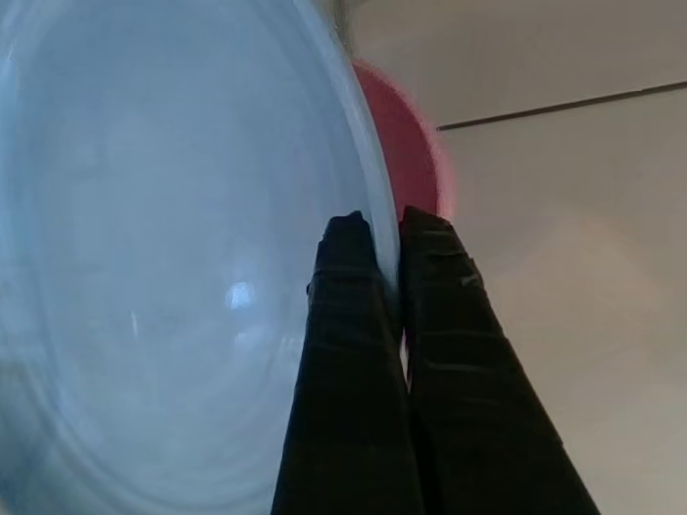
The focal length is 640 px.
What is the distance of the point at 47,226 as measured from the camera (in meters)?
0.208

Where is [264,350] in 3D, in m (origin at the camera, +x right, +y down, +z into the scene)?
(-0.021, 0.025, 0.171)

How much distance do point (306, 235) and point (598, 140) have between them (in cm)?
20.7

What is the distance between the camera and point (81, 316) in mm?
207

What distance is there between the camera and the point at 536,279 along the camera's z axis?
0.351m

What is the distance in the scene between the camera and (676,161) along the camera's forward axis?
281 mm

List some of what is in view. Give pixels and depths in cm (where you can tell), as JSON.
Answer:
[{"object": "pink bowl", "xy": [407, 147]}, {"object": "blue plate", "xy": [123, 245], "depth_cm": 19.4}]

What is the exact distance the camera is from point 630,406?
1.050 ft

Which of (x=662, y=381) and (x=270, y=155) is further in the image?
(x=662, y=381)

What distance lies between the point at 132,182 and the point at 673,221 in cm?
23.2

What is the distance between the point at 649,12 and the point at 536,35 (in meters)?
0.058

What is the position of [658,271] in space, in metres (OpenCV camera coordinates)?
(0.145, 0.007, 0.296)

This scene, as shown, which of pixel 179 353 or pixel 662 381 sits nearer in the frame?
pixel 179 353

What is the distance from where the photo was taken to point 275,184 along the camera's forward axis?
0.526 feet

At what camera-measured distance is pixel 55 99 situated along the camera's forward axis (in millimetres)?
194

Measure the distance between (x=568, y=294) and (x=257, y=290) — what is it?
0.219 meters

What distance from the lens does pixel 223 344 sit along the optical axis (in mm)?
180
